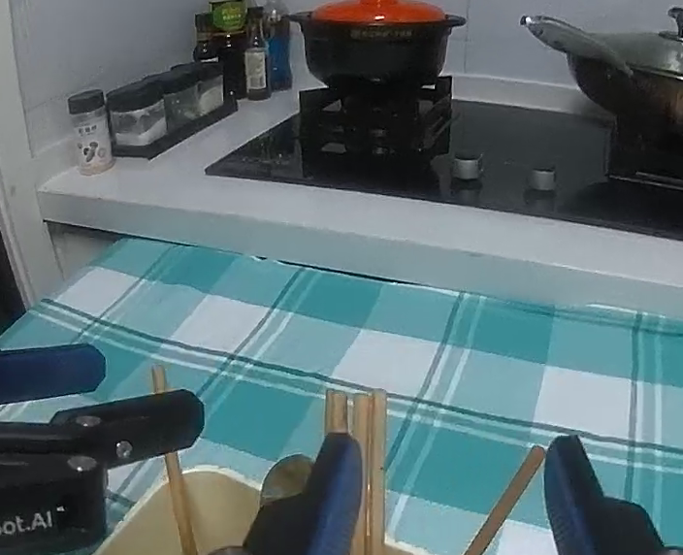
Point (x=585, y=518) sits 99 mm from the camera.
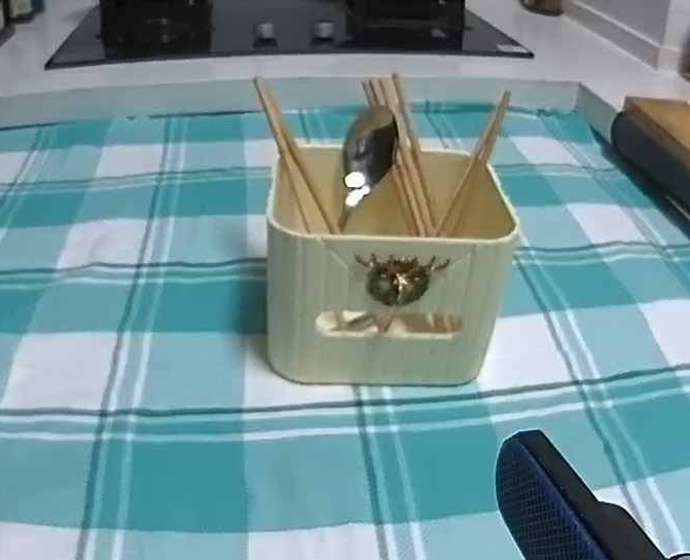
Point (x=391, y=46) sits 921 mm from the camera.
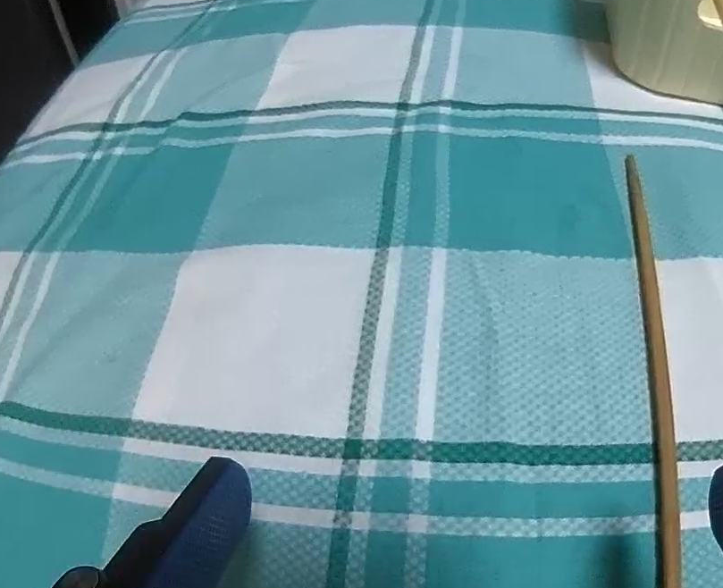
Point (x=576, y=465) sits 146 mm from the camera.
